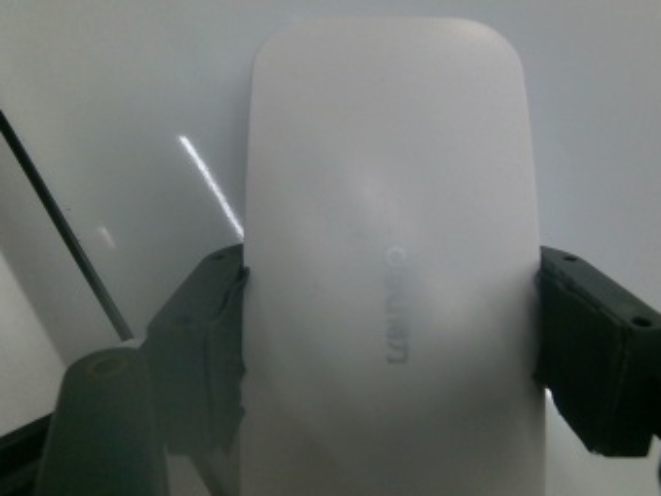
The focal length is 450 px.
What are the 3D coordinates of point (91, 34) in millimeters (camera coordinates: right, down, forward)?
(-66, -60, 127)

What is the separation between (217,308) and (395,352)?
0.035 meters

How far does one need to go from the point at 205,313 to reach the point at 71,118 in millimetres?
83

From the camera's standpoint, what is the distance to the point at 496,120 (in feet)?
0.308

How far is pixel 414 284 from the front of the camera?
88 mm

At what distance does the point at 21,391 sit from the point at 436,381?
0.357ft

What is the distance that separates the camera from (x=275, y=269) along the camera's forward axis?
89mm

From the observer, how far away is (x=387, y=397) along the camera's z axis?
0.085m

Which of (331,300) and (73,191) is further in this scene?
(73,191)

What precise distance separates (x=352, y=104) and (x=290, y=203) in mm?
25

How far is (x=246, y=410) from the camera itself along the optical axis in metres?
0.087

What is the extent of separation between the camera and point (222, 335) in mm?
75

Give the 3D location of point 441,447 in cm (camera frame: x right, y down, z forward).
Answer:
(2.1, 3.8, 8.4)

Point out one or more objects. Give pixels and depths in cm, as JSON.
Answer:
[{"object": "white rounded eraser", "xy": [389, 257], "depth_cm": 8.9}]

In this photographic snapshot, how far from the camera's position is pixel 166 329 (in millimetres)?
69

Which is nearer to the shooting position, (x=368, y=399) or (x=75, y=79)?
(x=368, y=399)

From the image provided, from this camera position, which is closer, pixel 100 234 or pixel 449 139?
pixel 449 139

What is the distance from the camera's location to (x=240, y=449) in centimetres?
8.8
